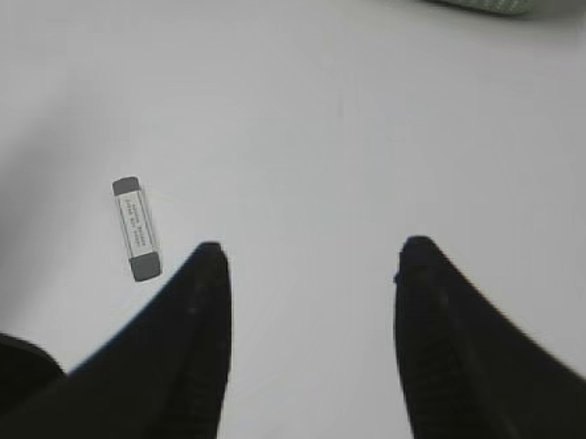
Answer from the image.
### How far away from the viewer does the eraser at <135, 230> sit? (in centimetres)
The distance between the lens and the eraser at <135, 230> is 37.3 cm.

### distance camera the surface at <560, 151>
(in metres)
Relative to the camera, the surface at <560, 151> sits at a depth of 0.416 m.

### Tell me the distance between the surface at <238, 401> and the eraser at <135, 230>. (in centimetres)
The distance of the surface at <238, 401> from the eraser at <135, 230> is about 11.3 cm.

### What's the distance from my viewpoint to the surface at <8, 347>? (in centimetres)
Looking through the camera, the surface at <8, 347> is about 34.1 cm away.

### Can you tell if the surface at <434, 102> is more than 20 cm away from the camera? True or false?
true

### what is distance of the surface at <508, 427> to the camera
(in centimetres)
From where the picture was taken, the surface at <508, 427> is about 6.7 cm away.

